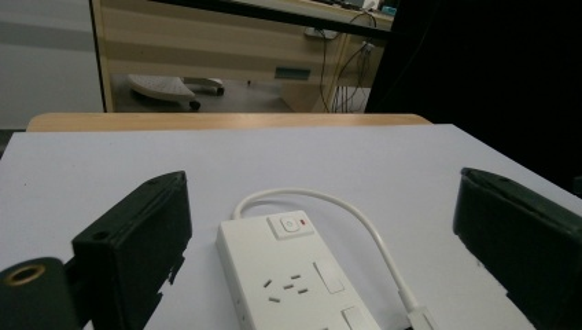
Q1. Say which is nearer to the lens: the point at (95, 186) or the strip at (295, 274).
A1. The strip at (295, 274), I think.

Q2. If I'm looking through this camera, how far away is the point at (100, 105)?
A2. It's roughly 1299 millimeters from the lens.

Q3. Quick one: the point at (168, 167) nearer the lens than the point at (357, 121)? (Y/N)
A3. Y

Q4. Identify the one closer to the camera: the point at (109, 58) or the point at (275, 257).
A4. The point at (275, 257), I think.

Q5. Guess how far the point at (306, 308) is from the lens.
A5. It's about 209 millimeters away.

Q6. Not the pixel distance, the real one: how far is the strip at (295, 274) from the point at (95, 186)?
A6. About 221 millimeters.

